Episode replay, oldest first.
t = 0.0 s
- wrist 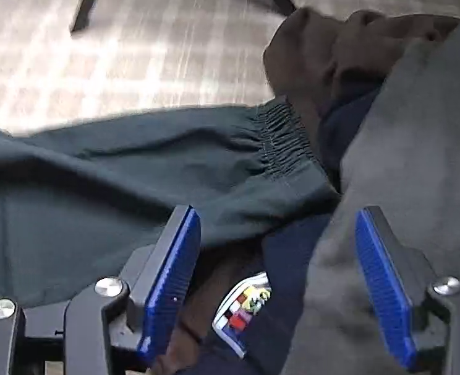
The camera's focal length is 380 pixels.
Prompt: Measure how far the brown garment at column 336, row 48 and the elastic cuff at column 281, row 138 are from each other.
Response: 72 millimeters

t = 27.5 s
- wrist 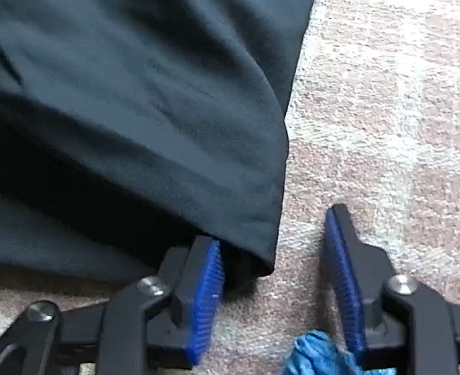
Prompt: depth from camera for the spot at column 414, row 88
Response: 135 millimeters

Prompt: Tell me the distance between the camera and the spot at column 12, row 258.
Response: 132 millimeters

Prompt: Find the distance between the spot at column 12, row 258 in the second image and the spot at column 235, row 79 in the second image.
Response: 112 millimeters

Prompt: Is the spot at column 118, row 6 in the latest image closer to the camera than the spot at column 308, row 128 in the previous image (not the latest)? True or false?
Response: True

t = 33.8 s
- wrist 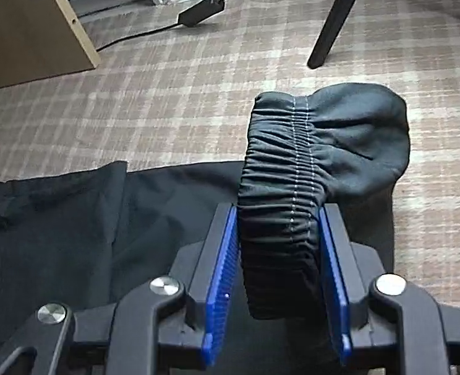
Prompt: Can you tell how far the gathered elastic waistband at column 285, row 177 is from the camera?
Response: 124 millimeters

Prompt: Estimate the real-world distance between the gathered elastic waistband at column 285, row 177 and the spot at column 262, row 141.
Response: 16 millimeters

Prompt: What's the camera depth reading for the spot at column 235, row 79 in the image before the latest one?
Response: 129 millimeters

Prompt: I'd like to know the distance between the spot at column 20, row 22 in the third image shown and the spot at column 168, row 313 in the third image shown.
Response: 542 millimeters

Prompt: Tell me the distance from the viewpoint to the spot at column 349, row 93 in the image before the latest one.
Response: 138 millimeters

